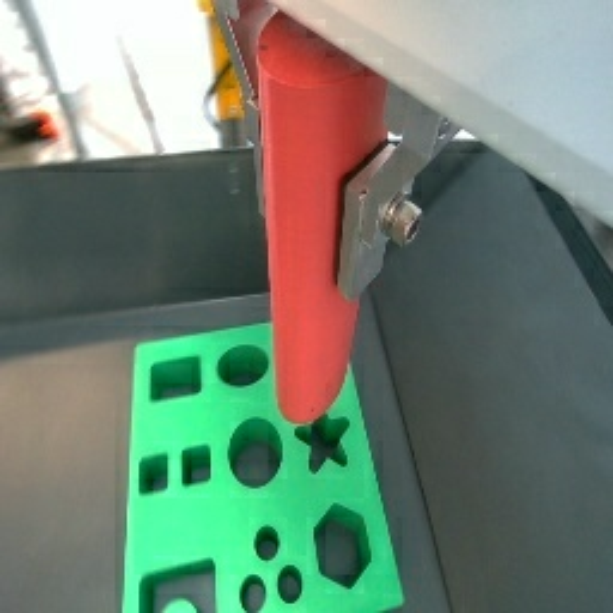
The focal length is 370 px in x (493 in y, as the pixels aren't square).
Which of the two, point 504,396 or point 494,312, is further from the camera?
point 494,312

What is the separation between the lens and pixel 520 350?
0.36 m

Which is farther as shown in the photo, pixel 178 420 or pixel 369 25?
pixel 178 420

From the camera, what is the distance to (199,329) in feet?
1.56

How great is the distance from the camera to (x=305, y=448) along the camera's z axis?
0.37 metres

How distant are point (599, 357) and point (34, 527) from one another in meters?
0.54

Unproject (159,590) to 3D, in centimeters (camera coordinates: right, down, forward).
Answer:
(-12.8, 19.4, 33.7)

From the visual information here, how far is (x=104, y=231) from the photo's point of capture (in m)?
0.43

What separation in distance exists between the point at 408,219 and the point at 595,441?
0.30 metres

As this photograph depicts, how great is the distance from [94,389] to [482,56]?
0.47m

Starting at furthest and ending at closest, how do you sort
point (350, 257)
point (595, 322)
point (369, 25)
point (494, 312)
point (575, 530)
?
point (494, 312)
point (595, 322)
point (575, 530)
point (350, 257)
point (369, 25)

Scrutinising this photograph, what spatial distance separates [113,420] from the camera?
41.8cm

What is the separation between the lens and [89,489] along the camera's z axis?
0.39 metres

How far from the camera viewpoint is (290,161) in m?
0.12

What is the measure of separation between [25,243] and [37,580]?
26.4cm

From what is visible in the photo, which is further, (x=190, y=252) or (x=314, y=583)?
(x=190, y=252)

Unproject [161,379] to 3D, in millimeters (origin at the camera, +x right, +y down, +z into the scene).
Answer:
(-155, 62, 420)

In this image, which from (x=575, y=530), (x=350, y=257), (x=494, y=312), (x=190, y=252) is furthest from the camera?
(x=190, y=252)

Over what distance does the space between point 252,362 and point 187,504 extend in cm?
13.9

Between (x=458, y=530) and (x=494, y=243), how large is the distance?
0.747 ft

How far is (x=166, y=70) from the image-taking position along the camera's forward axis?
2.276 ft

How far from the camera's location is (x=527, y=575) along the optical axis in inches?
12.44

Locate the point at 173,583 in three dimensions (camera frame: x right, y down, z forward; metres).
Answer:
(-0.116, 0.191, 0.341)
